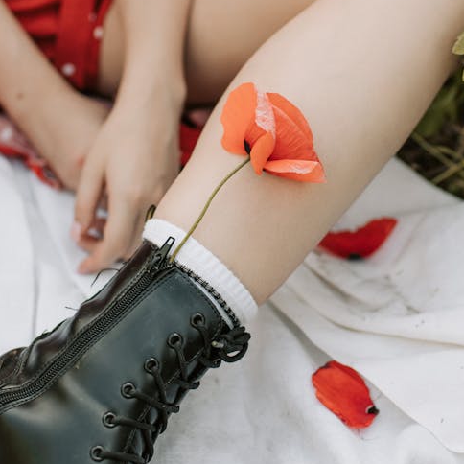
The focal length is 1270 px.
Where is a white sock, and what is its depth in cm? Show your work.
Location: (206, 271)
Endpoints: (151, 219), (253, 316)
Apparent span = sqrt((253 - 151)**2 + (316 - 219)**2) = 141 px
Physical span ~ 10.0 cm
Distance = focal length * physical span / apparent span = 1270 * 10.0 / 141 = 90.1 cm
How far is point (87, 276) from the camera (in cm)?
104.9
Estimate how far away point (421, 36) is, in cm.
96.6
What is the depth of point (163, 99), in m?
1.068
